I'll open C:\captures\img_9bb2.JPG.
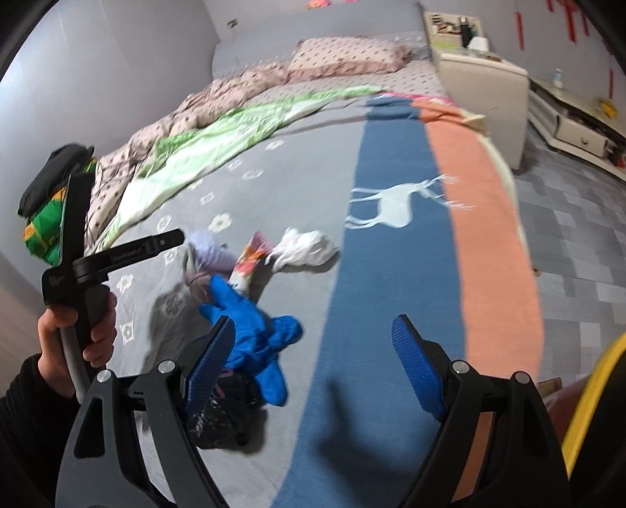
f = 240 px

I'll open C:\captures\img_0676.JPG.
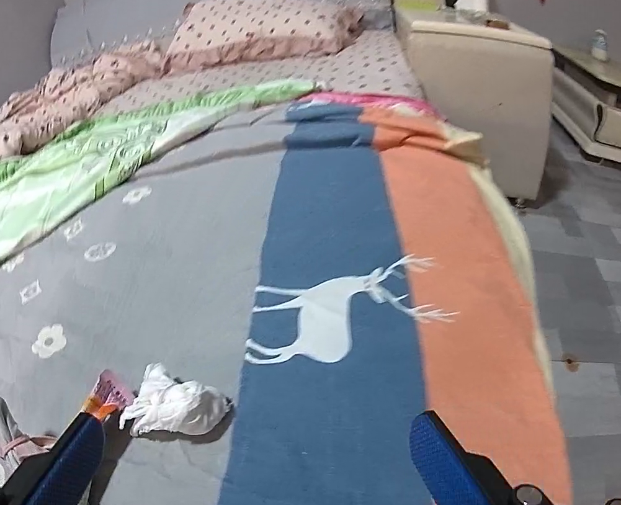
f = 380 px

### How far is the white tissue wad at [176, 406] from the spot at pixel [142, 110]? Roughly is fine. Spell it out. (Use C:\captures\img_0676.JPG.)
Forty-two inches.

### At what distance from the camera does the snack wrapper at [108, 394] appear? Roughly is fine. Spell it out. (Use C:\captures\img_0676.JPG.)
Ten inches.

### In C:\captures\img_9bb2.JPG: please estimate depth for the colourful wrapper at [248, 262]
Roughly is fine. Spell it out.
Eleven inches.

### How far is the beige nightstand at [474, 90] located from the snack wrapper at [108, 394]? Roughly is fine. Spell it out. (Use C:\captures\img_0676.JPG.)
Forty-five inches.

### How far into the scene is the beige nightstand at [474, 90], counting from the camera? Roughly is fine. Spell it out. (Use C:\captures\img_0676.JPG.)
Thirty-nine inches.

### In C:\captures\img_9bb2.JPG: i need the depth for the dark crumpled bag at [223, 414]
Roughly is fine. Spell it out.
Five inches.

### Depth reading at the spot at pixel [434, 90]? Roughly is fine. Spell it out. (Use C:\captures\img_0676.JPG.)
Forty inches.

